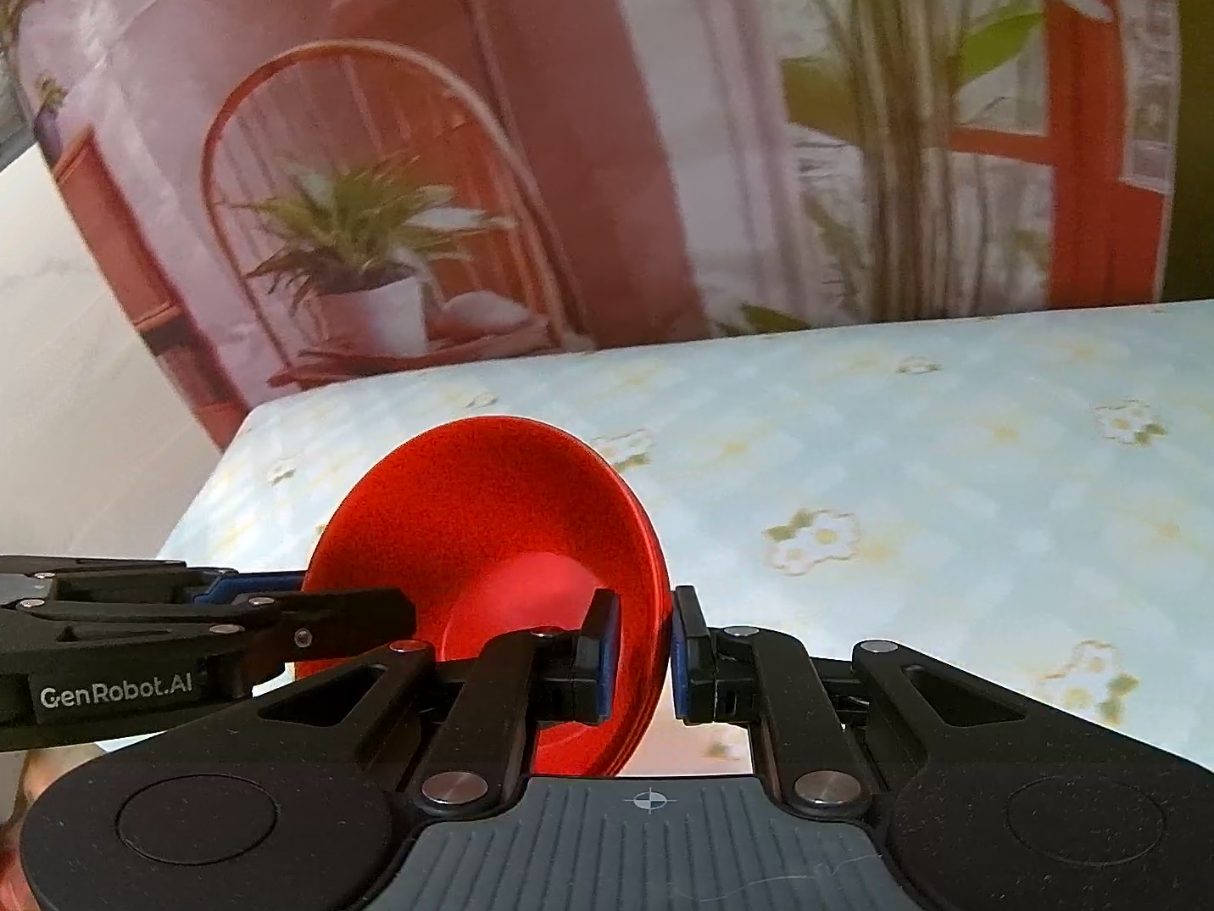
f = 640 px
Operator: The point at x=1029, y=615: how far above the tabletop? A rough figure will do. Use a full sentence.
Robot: Relative to the tabletop, the height of the point at x=1029, y=615 is 0 centimeters.
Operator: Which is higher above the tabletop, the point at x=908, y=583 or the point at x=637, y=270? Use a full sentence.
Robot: The one that's higher is the point at x=637, y=270.
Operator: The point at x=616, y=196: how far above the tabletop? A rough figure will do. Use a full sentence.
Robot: Relative to the tabletop, the height of the point at x=616, y=196 is 10 centimeters.
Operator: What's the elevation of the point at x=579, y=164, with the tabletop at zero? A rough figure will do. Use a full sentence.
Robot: Relative to the tabletop, the height of the point at x=579, y=164 is 13 centimeters.
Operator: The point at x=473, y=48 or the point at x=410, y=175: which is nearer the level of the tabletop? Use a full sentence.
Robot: Of the point at x=473, y=48 and the point at x=410, y=175, the point at x=410, y=175 is lower.
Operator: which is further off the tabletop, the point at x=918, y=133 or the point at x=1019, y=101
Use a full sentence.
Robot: The one that's higher is the point at x=1019, y=101.
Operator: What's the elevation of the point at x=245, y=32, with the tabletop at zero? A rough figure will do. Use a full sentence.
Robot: Relative to the tabletop, the height of the point at x=245, y=32 is 37 centimeters.
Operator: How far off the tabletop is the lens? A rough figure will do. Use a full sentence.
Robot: The lens's height over the tabletop is 24 centimeters.
